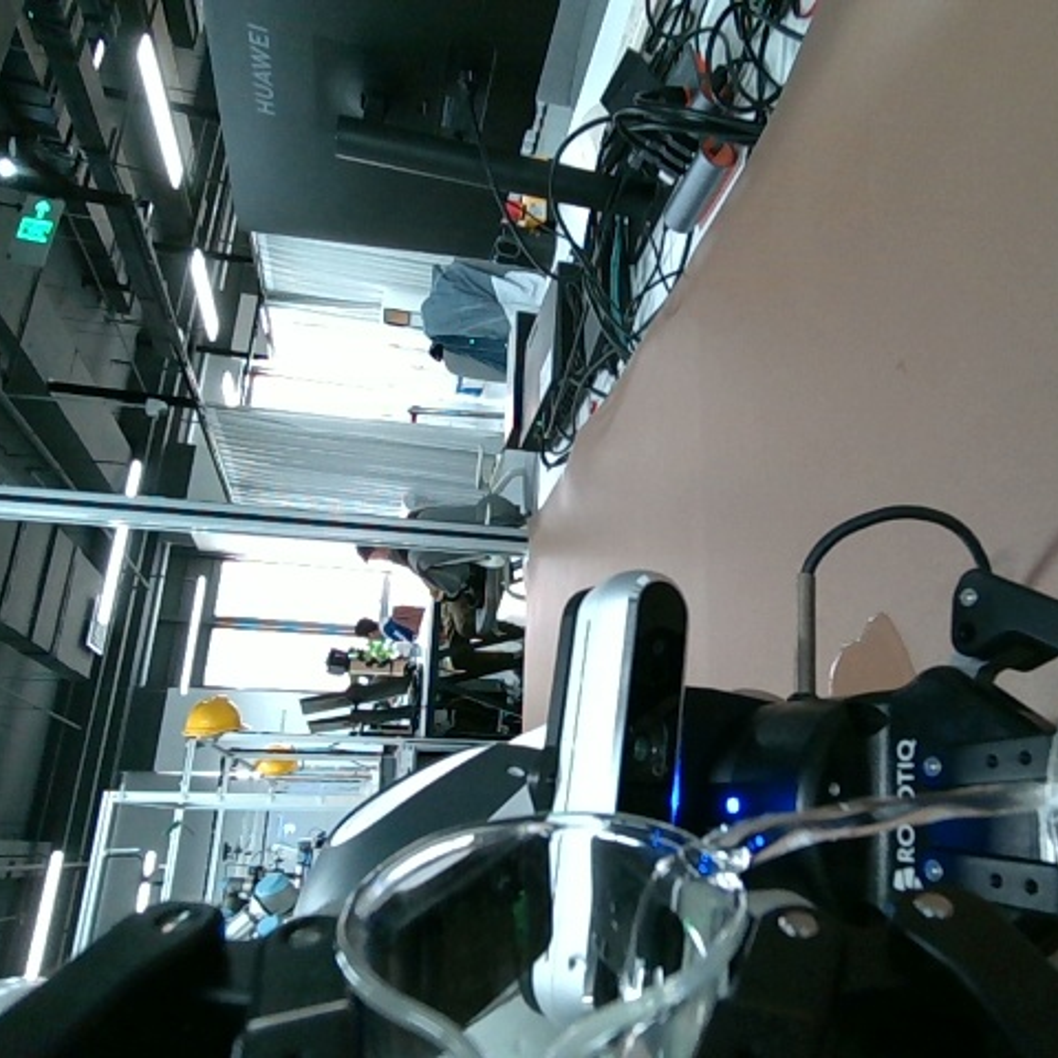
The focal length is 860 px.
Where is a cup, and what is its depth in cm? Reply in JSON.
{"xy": [552, 935], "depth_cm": 14.6}
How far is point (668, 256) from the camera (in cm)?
84.8
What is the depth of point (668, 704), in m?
0.22
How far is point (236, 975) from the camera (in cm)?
10.3
